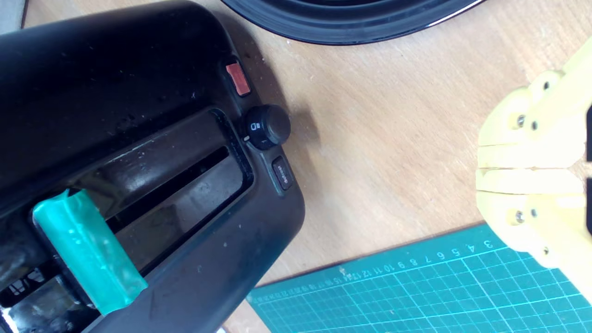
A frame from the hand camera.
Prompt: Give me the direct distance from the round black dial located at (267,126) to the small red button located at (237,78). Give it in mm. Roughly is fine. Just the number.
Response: 52

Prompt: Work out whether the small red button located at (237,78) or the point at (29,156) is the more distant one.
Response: small red button located at (237,78)

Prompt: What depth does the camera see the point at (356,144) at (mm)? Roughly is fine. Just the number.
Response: 315

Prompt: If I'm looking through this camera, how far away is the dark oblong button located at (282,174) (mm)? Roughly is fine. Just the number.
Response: 315

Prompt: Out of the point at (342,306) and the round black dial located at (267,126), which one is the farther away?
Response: point at (342,306)

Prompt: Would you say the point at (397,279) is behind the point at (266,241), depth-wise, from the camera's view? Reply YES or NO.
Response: YES

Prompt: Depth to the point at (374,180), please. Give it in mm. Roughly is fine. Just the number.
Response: 322

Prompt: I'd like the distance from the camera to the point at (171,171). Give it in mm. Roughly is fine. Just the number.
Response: 233

